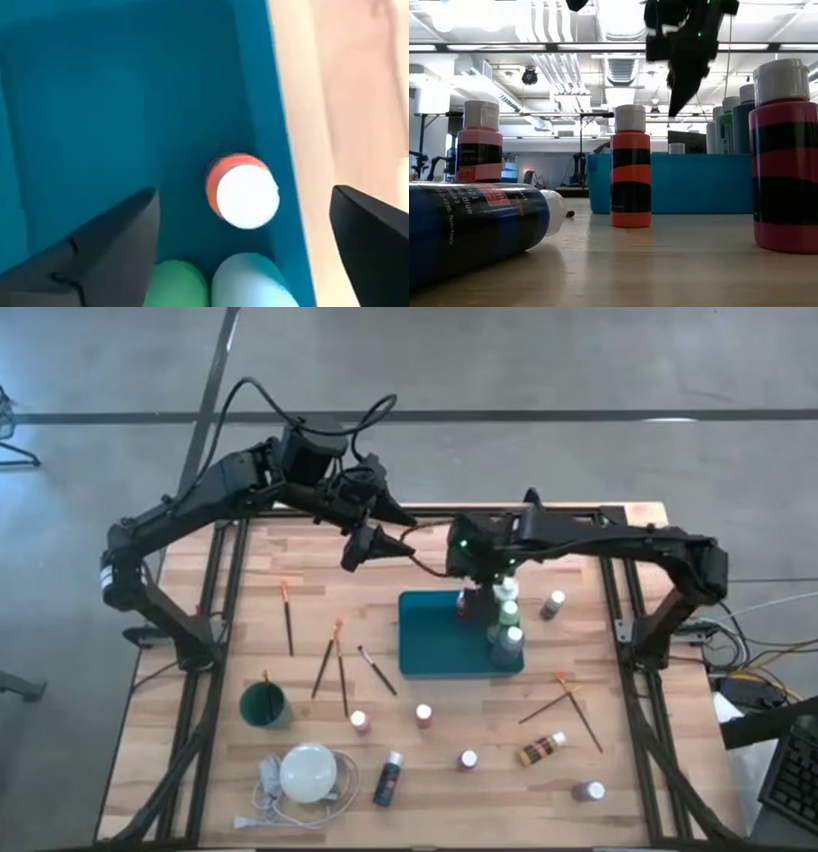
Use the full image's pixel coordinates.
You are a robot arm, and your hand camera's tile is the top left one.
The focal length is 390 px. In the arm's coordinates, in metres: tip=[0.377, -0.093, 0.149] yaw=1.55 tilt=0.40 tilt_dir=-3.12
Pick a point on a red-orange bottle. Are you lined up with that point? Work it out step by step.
Red-orange bottle: at (243, 193)
Going straight down, the gripper lands at: (244, 189)
Gap right in the image ≈ -0.001 m
Gap up in the image ≈ -0.001 m
Image right, in the arm's axes = (cos(yaw), sin(yaw)) = (cos(1.55), sin(1.55)) = (0.021, 1.000)
Image up, in the arm's axes = (-sin(yaw), cos(yaw)) = (-1.000, 0.021)
Move = gap right × image right + gap up × image up = -0.001 × (0.021, 1.000) + (-0.001) × (-1.000, 0.021) = (0.001, -0.001) m
Target = tip + move = (0.377, -0.093) + (0.001, -0.001) = (0.378, -0.094) m
Length of the move = √(0.001² + (-0.001)²) = 0.001 m
Lined up (within 0.02 m)? 0.001 < 0.02, so yes
